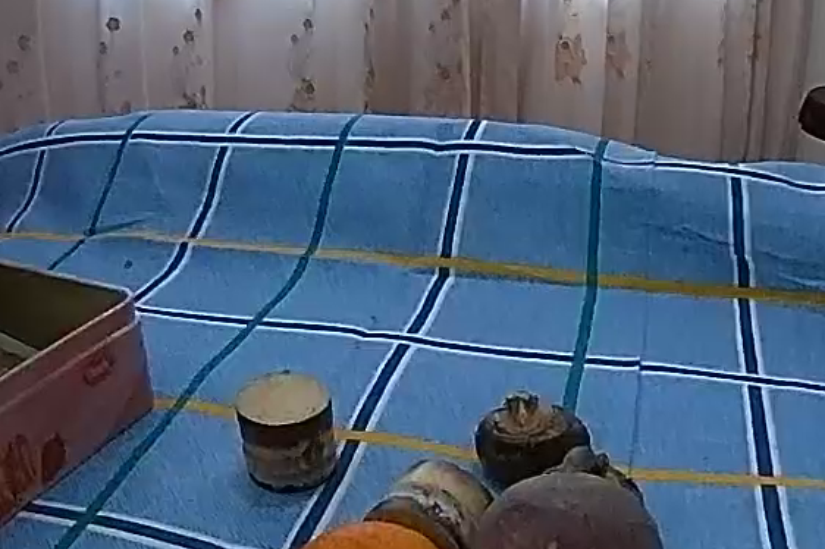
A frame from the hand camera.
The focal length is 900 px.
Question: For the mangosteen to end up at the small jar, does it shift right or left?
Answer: left

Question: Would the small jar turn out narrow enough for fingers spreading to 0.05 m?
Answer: yes

